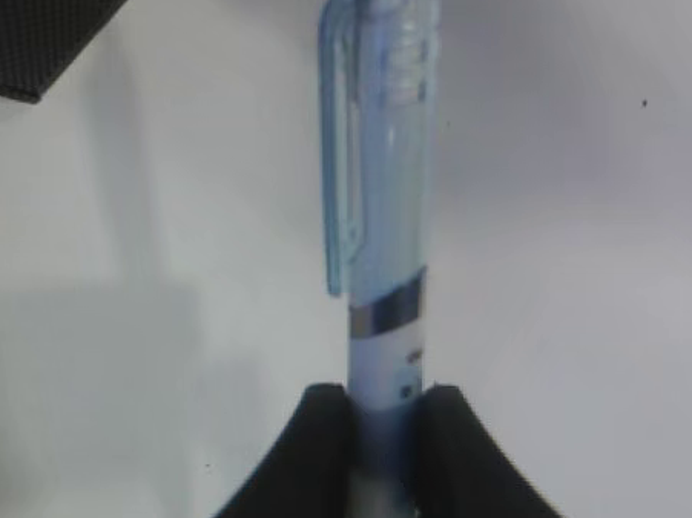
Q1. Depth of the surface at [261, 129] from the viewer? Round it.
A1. 23 cm

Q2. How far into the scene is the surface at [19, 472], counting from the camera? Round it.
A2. 24 cm

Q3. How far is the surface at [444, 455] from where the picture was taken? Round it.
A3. 9 cm

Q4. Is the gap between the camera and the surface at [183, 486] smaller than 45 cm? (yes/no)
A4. Yes

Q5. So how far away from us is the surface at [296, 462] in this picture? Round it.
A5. 9 cm

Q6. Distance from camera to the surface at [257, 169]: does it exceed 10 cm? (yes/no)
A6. Yes

